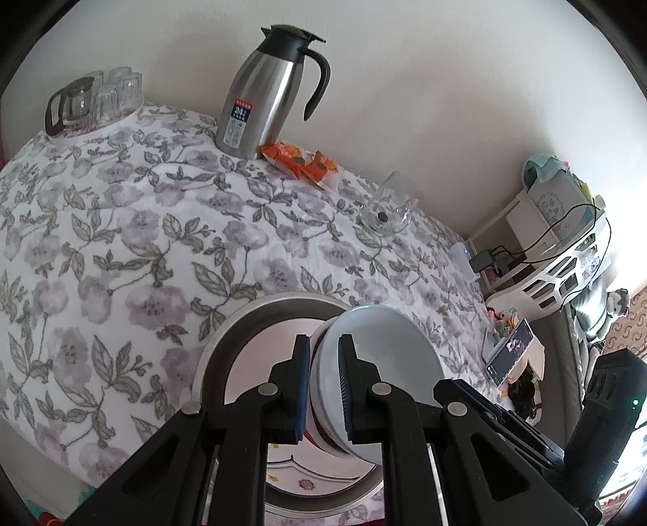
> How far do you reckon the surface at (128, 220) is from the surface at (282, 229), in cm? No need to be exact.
The distance is about 24 cm.
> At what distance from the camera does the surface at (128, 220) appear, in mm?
It's about 257 mm away.
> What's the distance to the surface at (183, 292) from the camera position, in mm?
The surface at (183, 292) sits about 258 mm away.
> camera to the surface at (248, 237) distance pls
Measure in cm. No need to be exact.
That's 34 cm.
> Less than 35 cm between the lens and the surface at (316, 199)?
nope
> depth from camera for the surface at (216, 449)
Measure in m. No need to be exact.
0.06 m.
